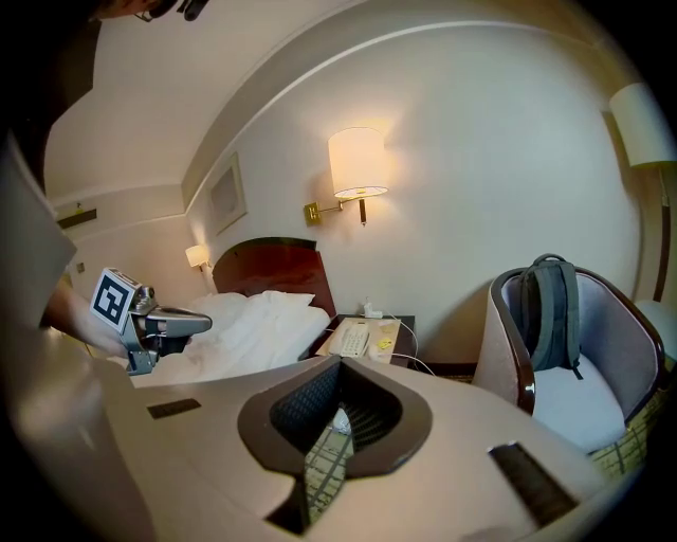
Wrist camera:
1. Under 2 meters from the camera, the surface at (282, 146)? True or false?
True.
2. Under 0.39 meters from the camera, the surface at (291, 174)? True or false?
False.
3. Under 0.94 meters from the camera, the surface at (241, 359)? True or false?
True.
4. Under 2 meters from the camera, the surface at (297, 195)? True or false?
True.
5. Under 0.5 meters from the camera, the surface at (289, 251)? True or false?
False.
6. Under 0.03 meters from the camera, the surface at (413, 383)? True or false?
False.
